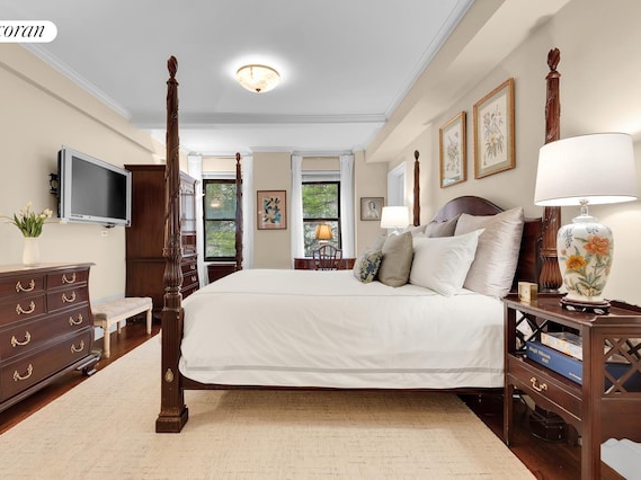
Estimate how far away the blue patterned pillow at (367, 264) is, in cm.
235.9
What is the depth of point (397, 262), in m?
2.260
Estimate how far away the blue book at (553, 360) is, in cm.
136.7
